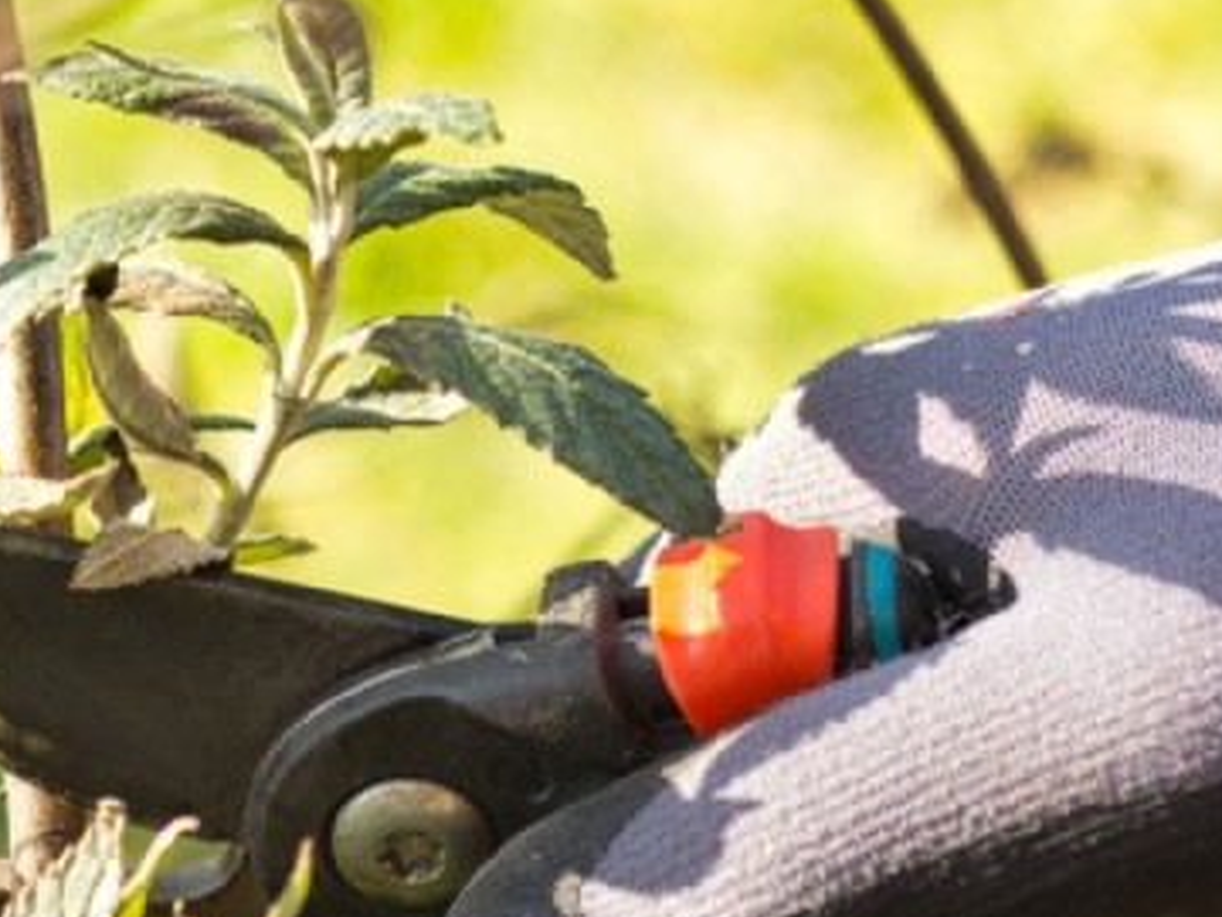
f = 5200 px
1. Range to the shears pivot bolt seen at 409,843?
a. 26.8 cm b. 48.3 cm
b.
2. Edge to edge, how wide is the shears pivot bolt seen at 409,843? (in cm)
1.5 cm.
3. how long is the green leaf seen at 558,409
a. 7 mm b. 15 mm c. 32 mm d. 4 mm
c.
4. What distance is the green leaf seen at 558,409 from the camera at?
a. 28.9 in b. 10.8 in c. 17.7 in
c.
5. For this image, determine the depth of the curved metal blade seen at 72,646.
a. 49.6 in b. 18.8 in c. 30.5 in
b.
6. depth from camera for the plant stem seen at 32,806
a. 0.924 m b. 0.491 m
b.
